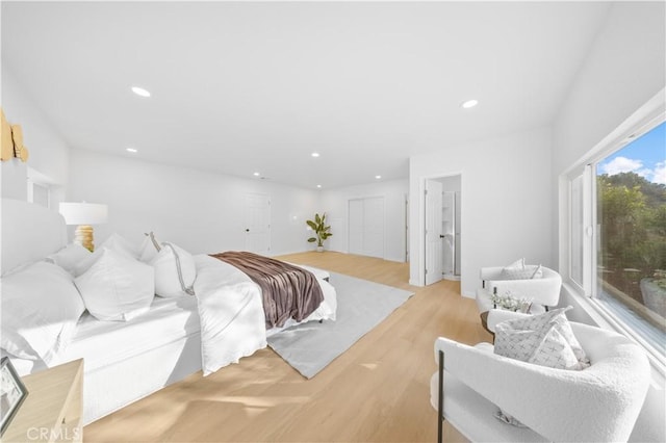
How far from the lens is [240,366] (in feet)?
6.00

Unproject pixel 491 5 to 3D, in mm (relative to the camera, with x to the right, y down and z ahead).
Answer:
(906, -1233, 1224)

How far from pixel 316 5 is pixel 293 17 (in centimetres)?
16

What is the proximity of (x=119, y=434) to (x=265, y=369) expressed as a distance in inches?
34.5

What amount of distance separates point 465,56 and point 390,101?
28.7 inches

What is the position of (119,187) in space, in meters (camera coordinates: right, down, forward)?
(-4.22, -0.67, 4.23)

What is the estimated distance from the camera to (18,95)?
197 centimetres

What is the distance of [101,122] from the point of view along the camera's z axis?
2752mm

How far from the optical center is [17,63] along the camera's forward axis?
1.71m

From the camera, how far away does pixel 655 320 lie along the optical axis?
1.15 meters

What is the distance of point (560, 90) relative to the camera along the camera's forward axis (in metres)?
2.06

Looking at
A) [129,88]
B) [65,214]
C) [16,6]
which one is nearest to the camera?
[16,6]

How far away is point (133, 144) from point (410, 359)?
4960 millimetres

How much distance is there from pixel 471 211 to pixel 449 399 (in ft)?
10.1

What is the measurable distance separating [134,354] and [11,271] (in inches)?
35.9

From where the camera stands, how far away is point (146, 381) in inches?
58.2

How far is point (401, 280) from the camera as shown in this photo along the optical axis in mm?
4328

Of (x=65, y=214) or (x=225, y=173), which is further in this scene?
(x=225, y=173)

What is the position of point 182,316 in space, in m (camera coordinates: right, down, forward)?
(-1.13, 0.71, 1.61)

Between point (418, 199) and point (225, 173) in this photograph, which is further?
point (225, 173)

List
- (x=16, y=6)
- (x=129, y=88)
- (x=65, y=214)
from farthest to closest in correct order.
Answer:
1. (x=65, y=214)
2. (x=129, y=88)
3. (x=16, y=6)

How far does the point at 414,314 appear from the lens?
9.20ft

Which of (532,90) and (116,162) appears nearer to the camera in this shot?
(532,90)
